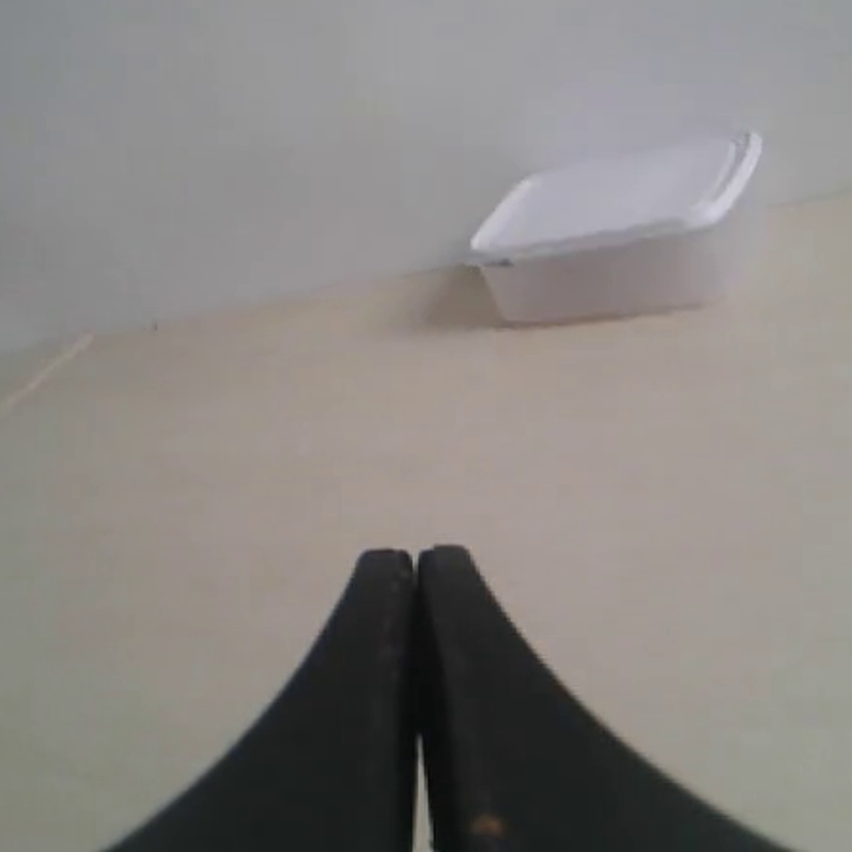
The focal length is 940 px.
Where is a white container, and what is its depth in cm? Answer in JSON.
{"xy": [636, 233], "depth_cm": 58.8}
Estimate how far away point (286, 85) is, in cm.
79.7
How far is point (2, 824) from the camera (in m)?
0.45
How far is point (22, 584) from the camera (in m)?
0.65
